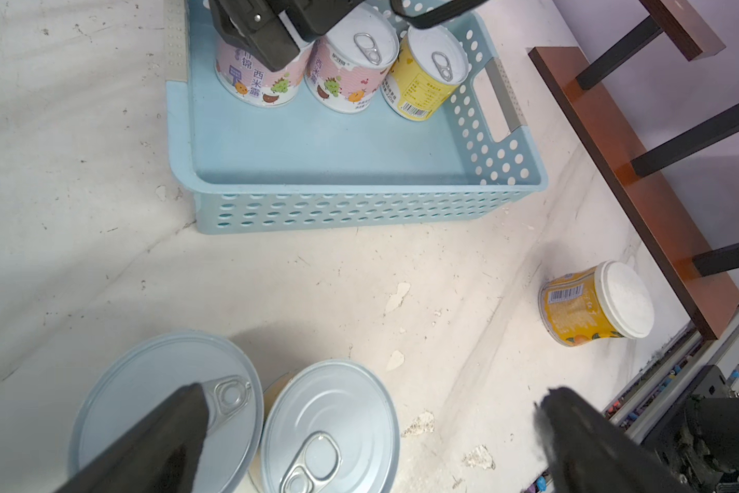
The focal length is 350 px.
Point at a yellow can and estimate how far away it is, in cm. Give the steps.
Pixel: (430, 69)
Endpoints: (389, 105), (453, 36)
Span in the image = √((453 - 389)² + (105 - 36)²) = 94 px
Real span ≈ 9.6 cm
Distance from the camera = focal length · real span / span in the image = 350 · 9.6 / 94 = 35.7 cm
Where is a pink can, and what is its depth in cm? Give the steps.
Pixel: (353, 56)
Endpoints: (325, 104), (378, 11)
Span in the image = √((378 - 325)² + (104 - 11)²) = 107 px
Real span ≈ 9.6 cm
Distance from the camera = focal length · real span / span in the image = 350 · 9.6 / 107 = 31.4 cm
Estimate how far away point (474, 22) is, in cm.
37.7
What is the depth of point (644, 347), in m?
0.419
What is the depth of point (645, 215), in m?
0.518
